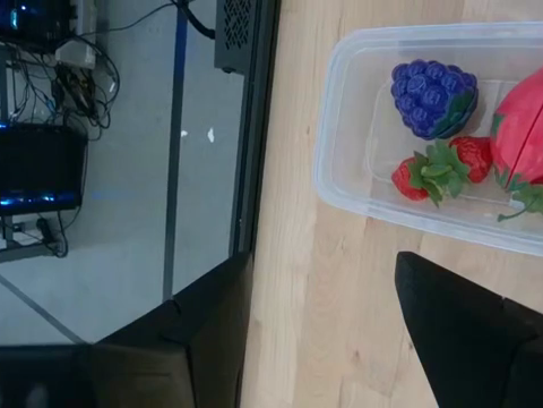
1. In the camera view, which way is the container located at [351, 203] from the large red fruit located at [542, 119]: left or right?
Left
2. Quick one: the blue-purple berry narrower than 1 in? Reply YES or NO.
NO
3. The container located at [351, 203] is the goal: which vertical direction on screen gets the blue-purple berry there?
Down
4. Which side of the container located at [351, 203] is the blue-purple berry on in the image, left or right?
Right
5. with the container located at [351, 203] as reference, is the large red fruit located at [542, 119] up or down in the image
Up
